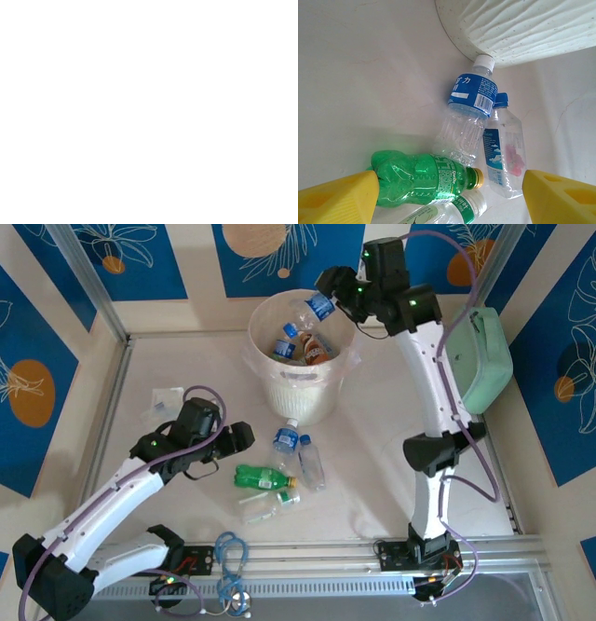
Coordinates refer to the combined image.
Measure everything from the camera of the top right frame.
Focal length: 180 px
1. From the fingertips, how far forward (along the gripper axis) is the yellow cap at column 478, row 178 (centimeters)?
13.0 cm
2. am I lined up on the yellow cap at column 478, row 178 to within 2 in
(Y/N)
N
